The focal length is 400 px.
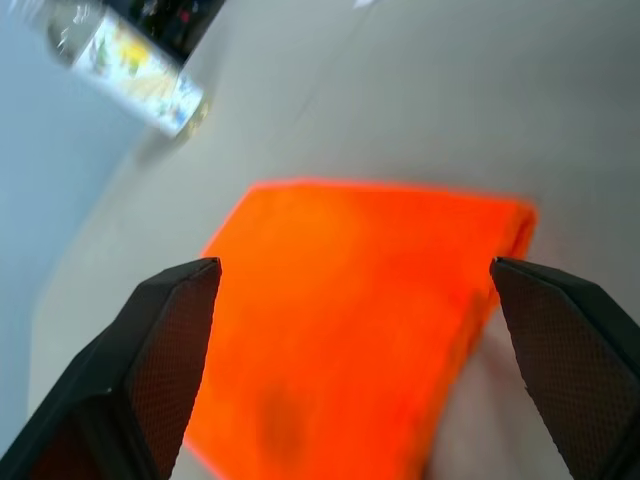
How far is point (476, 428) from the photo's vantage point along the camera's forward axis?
119 mm

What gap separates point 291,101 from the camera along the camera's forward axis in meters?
0.305

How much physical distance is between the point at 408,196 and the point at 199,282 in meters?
0.110

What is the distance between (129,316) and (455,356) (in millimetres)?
102

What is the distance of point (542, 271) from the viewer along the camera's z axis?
0.084 metres

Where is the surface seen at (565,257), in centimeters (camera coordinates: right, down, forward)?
(7.8, 0.5, 12.5)

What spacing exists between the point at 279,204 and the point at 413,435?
0.150 meters

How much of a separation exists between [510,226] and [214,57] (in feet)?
1.507

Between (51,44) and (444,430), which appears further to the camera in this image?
(51,44)

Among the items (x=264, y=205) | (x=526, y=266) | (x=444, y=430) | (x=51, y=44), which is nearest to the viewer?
(x=526, y=266)

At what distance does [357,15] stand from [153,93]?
209 millimetres

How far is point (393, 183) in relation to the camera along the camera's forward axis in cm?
19.2

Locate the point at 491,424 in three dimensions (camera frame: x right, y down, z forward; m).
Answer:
(0.051, 0.055, 0.117)

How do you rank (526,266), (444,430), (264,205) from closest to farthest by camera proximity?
(526,266), (444,430), (264,205)

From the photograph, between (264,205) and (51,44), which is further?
(51,44)

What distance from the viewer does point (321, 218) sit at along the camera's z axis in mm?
203

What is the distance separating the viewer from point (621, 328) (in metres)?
0.064

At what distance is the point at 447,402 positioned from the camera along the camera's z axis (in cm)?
12.7

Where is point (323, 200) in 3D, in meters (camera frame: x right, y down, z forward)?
(0.002, -0.021, 0.210)

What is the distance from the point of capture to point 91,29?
0.340m

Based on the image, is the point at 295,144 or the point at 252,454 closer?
the point at 252,454

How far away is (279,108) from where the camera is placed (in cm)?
31.4

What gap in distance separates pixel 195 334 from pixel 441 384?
0.084 metres
